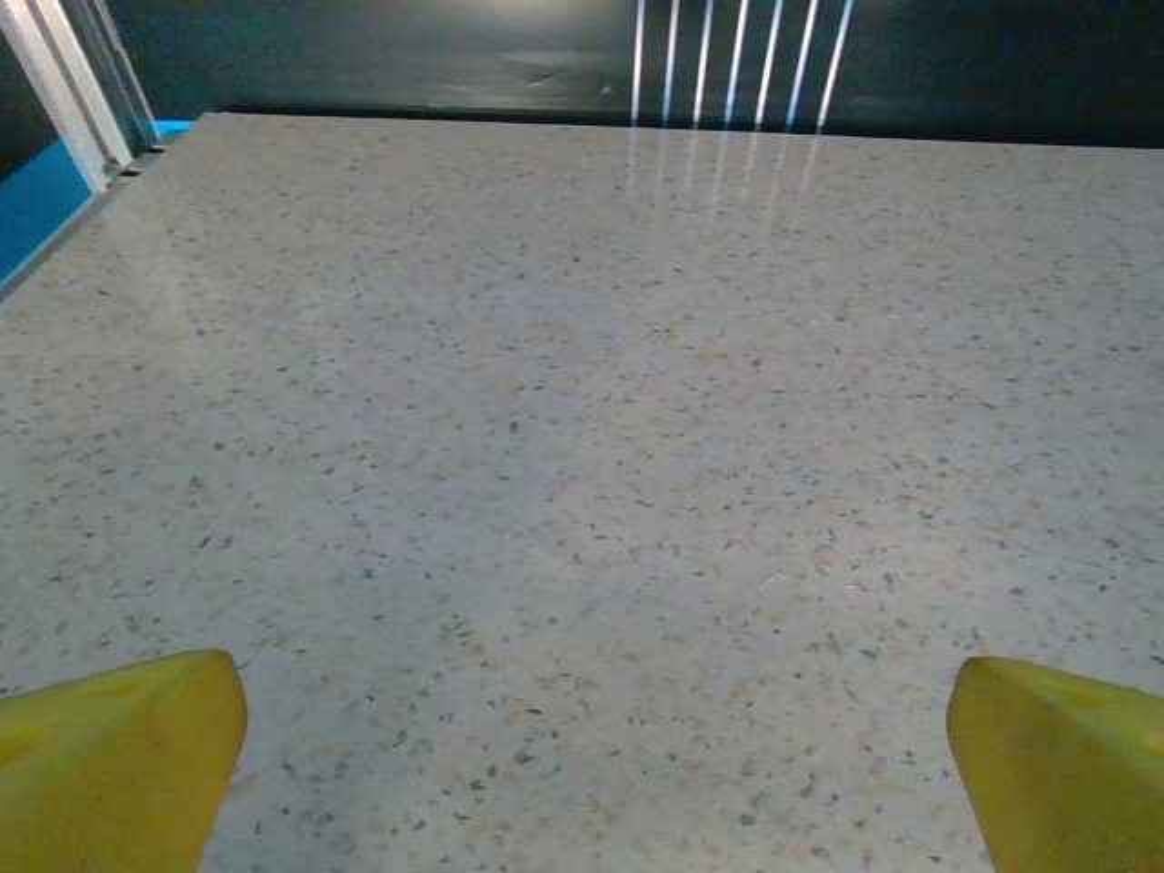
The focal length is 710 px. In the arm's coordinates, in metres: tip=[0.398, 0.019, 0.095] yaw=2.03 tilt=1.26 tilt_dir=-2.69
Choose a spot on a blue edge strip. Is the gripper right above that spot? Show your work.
Blue edge strip: pixel (48, 211)
Where the gripper would land: (582, 868)
Offset right in the image ≈ -0.274 m
Offset up in the image ≈ 0.285 m
Image right, in the arm's axes = (cos(yaw), sin(yaw)) = (cos(2.03), sin(2.03)) = (-0.443, 0.896)
Image up, in the arm's axes = (-sin(yaw), cos(yaw)) = (-0.896, -0.443)
Move = offset right × image right + offset up × image up = -0.274 × (-0.443, 0.896) + 0.285 × (-0.896, -0.443) = (-0.134, -0.372) m
New position = tip + move = (0.398, 0.019) + (-0.134, -0.372) = (0.264, -0.353) m
Length of the move = √((-0.134)² + (-0.372)²) = 0.395 m
Lined up (within 0.02 m)? 0.395 ≥ 0.02, so no
